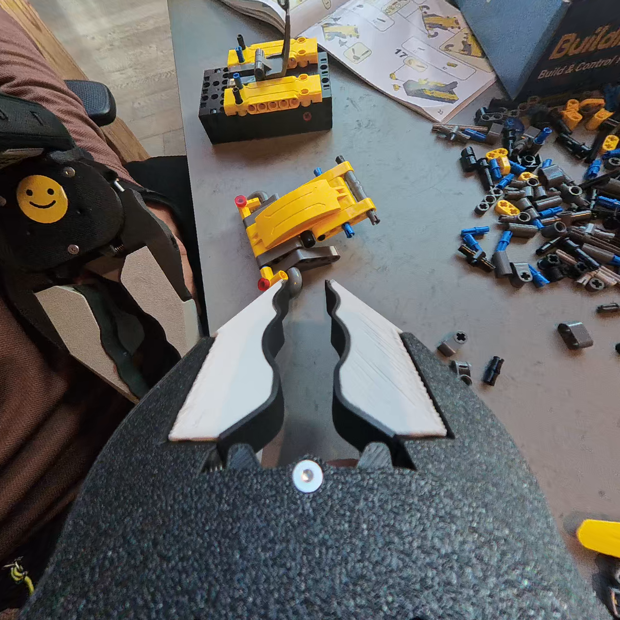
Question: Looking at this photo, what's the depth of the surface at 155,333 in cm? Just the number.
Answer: 22.8

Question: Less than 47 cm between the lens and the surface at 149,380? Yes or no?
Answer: Yes.

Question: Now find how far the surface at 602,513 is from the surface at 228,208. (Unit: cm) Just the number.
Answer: 27.5

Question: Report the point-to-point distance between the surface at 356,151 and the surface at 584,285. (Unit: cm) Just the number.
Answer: 17.7

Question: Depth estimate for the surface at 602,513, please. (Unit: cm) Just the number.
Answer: 12.0

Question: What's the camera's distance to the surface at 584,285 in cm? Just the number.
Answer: 15.5

